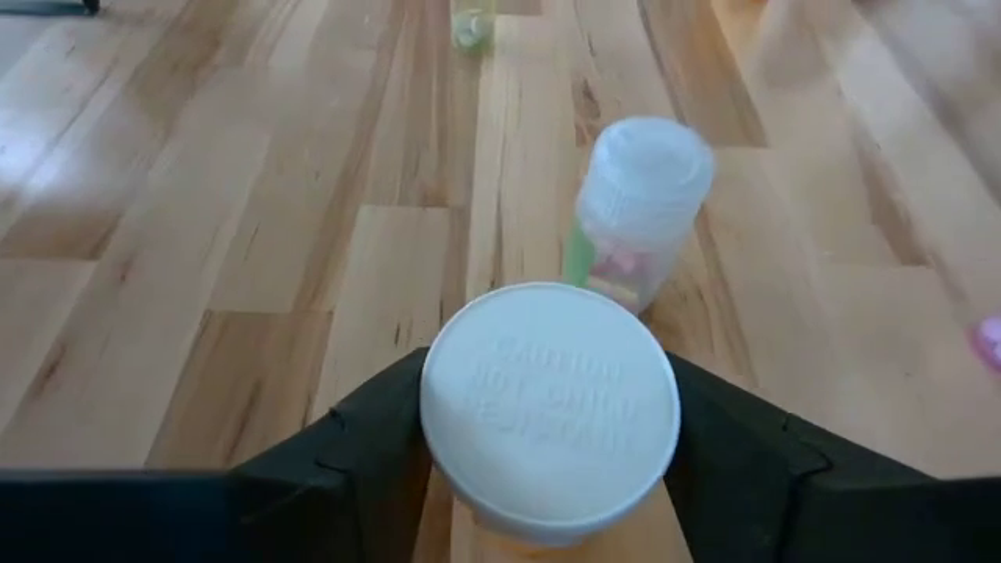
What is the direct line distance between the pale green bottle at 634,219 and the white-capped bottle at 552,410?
My estimate is 6.4 centimeters.
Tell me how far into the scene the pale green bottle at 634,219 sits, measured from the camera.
The depth is 13.0 centimeters.
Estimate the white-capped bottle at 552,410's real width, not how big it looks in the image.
Around 4.4 centimeters, I'd say.
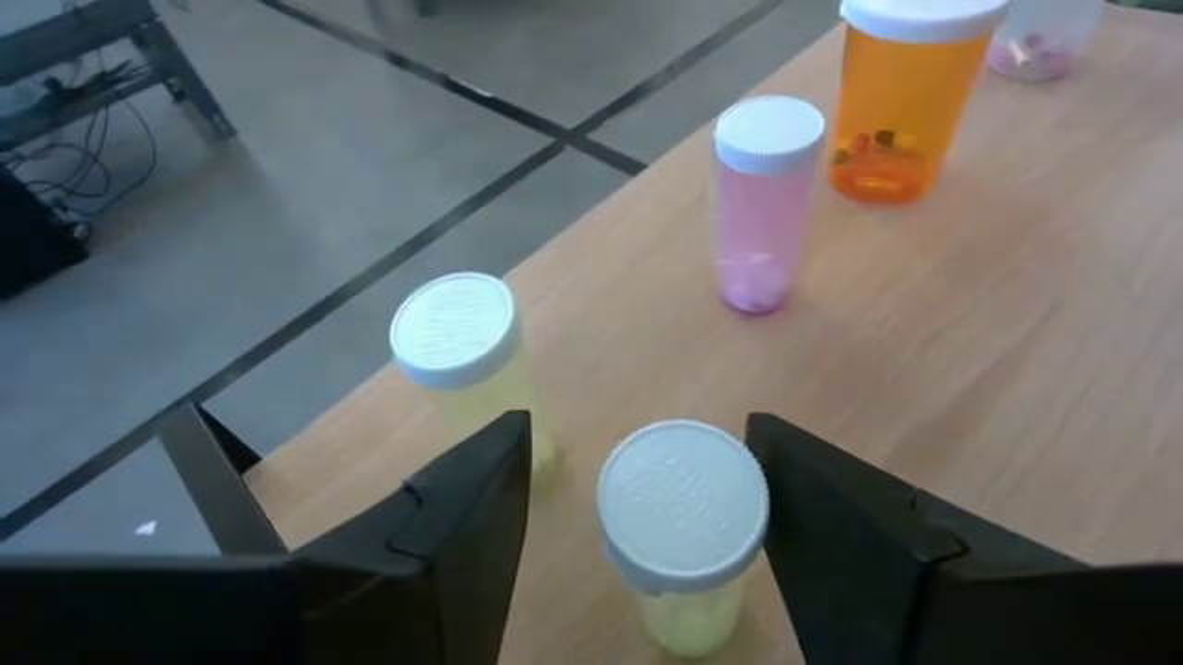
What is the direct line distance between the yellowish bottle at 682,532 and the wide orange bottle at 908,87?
My estimate is 16.8 centimeters.
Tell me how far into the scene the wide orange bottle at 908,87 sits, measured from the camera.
The depth is 18.2 centimeters.
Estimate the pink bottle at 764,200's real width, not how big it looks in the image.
Around 2.4 centimeters, I'd say.
